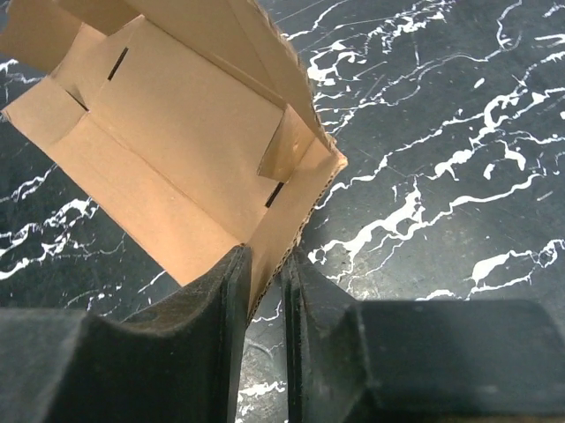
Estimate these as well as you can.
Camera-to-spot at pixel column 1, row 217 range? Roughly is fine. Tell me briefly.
Approximately 27 cm.

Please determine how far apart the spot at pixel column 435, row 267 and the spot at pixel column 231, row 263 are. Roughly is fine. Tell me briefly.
Around 15 cm.

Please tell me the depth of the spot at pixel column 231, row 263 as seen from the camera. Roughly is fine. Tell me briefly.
Estimated at 12 cm.

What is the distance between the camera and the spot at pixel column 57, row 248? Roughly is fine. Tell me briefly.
Approximately 25 cm.

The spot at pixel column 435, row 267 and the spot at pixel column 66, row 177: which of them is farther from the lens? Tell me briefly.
Probably the spot at pixel column 66, row 177.

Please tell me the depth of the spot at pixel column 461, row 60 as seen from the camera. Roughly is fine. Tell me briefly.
Somewhere near 26 cm.

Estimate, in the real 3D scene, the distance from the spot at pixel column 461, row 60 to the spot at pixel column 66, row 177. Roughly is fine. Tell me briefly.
About 31 cm, straight-line.

